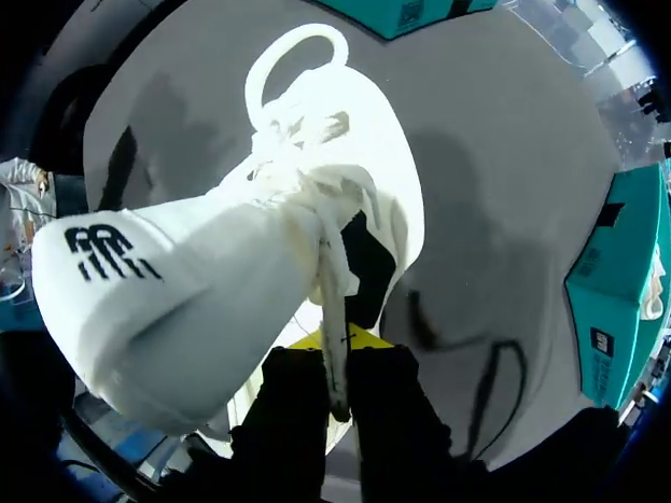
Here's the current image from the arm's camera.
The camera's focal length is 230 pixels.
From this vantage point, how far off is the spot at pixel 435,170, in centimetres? Maybe 20.3 centimetres.
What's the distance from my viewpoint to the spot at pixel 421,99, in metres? I'd say 0.196 metres.
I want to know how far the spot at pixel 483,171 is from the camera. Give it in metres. 0.196 metres, roughly.
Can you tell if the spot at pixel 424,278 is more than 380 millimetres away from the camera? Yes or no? no
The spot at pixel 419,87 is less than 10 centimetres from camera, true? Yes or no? no
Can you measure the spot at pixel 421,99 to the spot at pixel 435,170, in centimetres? It comes to 8.5 centimetres.
